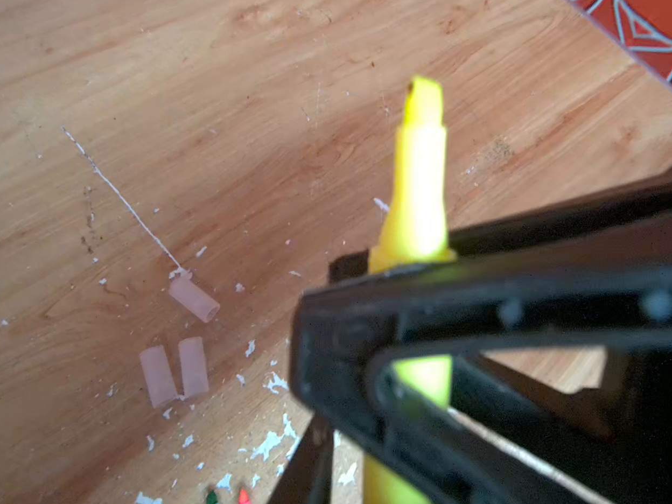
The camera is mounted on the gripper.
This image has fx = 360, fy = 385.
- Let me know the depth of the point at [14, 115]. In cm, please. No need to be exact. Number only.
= 35
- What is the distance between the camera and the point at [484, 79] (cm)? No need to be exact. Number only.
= 38
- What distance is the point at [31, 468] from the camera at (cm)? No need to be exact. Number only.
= 27
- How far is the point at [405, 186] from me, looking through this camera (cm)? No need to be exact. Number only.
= 6
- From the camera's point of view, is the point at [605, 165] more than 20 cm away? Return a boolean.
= true
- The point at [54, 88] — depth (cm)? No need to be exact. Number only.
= 36
